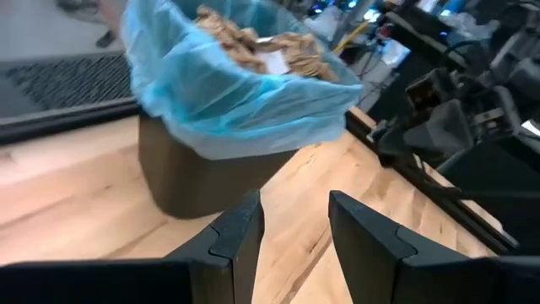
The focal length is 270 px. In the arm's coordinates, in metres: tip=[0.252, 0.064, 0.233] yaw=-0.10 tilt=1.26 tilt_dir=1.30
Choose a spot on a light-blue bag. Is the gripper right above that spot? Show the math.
Light-blue bag: at (236, 93)
Spot straight below the gripper: below the image
Offset right in the image: about -0.027 m
Offset up in the image: about 0.112 m
Image right, in the arm's axes = (cos(yaw), sin(yaw)) = (cos(-0.10), sin(-0.10)) = (0.995, -0.100)
Image up, in the arm's axes = (-sin(yaw), cos(yaw)) = (0.100, 0.995)
Move = offset right * image right + offset up * image up = -0.027 * (0.995, -0.100) + 0.112 * (0.100, 0.995) = (-0.016, 0.114) m
Target = tip + move = (0.252, 0.064) + (-0.016, 0.114) = (0.236, 0.178) m
Distance to move = sqrt((-0.016)^2 + 0.114^2) = 0.115 m
Lined up (within 0.02 m)? 0.115 >= 0.02, so no
